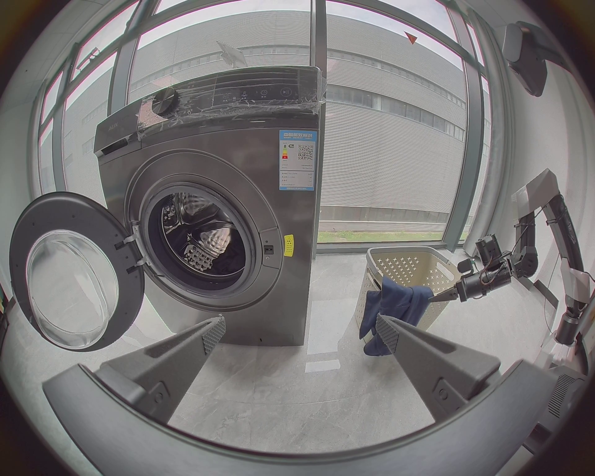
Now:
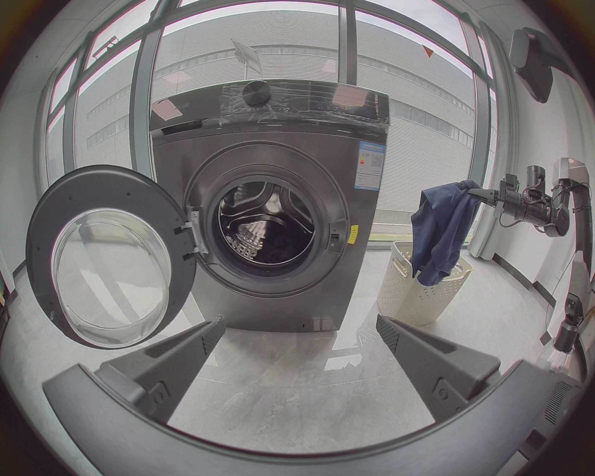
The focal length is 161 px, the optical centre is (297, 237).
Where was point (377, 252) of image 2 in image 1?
[362, 255]
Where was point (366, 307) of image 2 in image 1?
[344, 318]
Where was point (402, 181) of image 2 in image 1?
[386, 177]
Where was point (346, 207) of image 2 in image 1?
[274, 214]
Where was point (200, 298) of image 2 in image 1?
[159, 307]
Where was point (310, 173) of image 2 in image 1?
[226, 178]
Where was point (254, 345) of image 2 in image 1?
[214, 356]
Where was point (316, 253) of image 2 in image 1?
[252, 267]
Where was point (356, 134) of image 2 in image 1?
[272, 122]
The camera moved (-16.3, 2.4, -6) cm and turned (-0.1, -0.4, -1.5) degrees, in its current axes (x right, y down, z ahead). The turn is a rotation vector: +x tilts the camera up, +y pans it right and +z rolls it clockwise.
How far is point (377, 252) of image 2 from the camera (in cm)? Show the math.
Same point in image 1: (362, 255)
Lens distortion: too large to triangulate
Estimated depth ≈ 126.0 cm
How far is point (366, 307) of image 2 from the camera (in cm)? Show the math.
Same point in image 1: (344, 318)
Lens distortion: too large to triangulate
Estimated depth ≈ 76.1 cm
